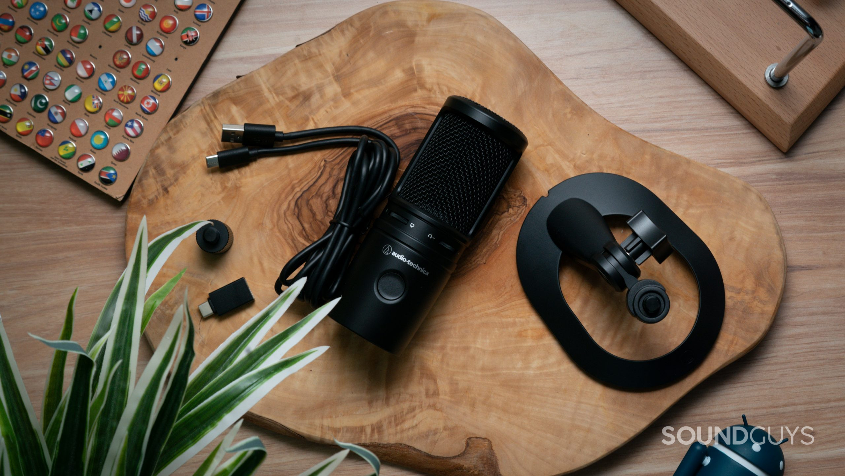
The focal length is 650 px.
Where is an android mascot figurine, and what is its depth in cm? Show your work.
Location: (735, 454)
Opposite edges: (681, 461), (788, 440)
Apparent size = √((788 - 681)² + (461 - 440)²) = 109 px
Real size ≈ 7.0 cm
Depth = focal length · real size / apparent size = 650 · 7.0 / 109 = 41.7 cm
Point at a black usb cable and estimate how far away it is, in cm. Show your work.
Location: (351, 202)
Opposite edges: (302, 130), (335, 297)
Apparent size = √((335 - 302)² + (297 - 130)²) = 170 px
Real size ≈ 10.6 cm
Depth = focal length · real size / apparent size = 650 · 10.6 / 170 = 40.5 cm
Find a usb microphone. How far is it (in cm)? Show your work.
Location: (427, 223)
Opposite edges: (363, 337), (490, 111)
Apparent size = √((490 - 363)² + (337 - 111)²) = 259 px
Real size ≈ 15.5 cm
Depth = focal length · real size / apparent size = 650 · 15.5 / 259 = 38.9 cm
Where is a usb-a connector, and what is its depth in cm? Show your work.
Location: (251, 135)
Opposite edges: (221, 132), (281, 136)
Apparent size = √((281 - 221)² + (136 - 132)²) = 60 px
Real size ≈ 3.9 cm
Depth = focal length · real size / apparent size = 650 · 3.9 / 60 = 42.2 cm
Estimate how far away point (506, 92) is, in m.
0.445
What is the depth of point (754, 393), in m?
0.456
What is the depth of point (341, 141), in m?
0.434
